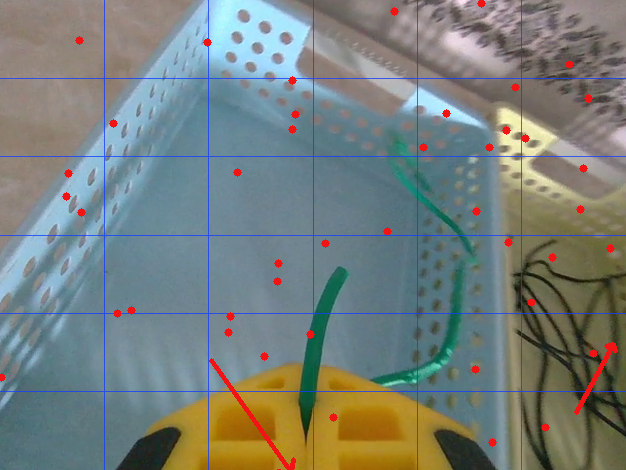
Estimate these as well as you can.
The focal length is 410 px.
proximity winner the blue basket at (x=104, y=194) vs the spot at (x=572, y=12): blue basket at (x=104, y=194)
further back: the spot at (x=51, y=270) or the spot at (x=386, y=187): spot at (x=386, y=187)
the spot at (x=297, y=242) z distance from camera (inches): 10.8
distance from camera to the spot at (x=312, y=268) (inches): 10.6
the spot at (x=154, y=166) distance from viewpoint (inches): 10.0
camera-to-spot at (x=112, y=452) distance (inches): 7.1
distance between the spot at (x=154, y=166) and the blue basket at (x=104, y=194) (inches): 2.7
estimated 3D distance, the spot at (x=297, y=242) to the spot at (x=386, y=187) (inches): 4.0
